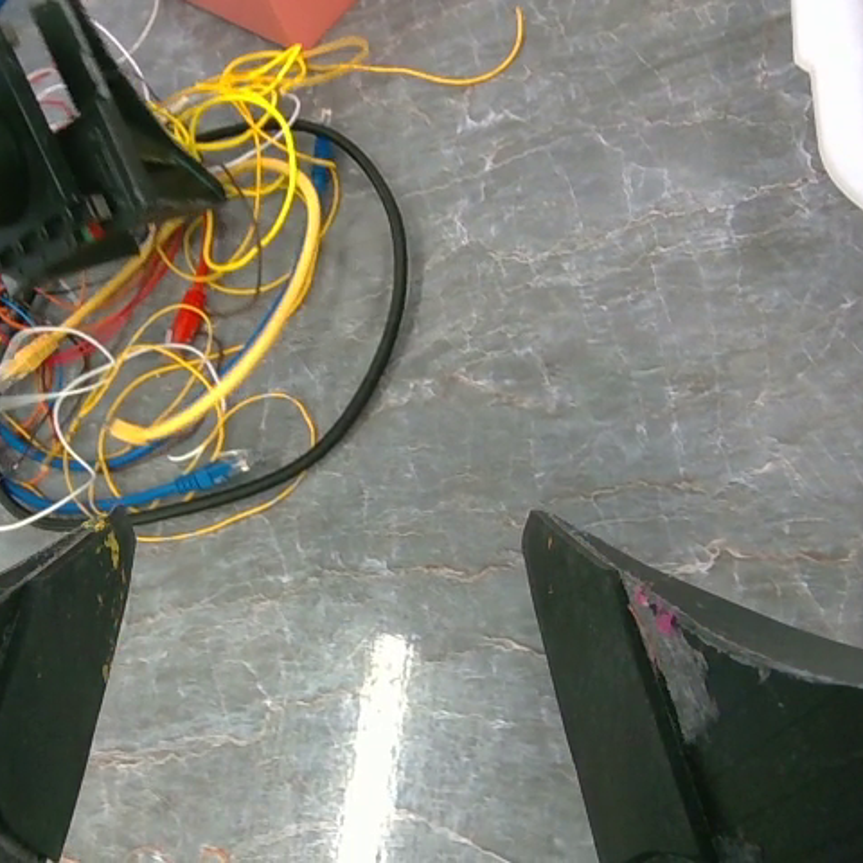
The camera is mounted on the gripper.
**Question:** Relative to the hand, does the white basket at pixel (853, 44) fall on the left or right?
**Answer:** right

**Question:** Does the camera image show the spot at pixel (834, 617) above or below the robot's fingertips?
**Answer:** below

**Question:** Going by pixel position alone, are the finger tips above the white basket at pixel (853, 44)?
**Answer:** no

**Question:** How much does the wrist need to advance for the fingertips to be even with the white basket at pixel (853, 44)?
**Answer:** 12.3 cm

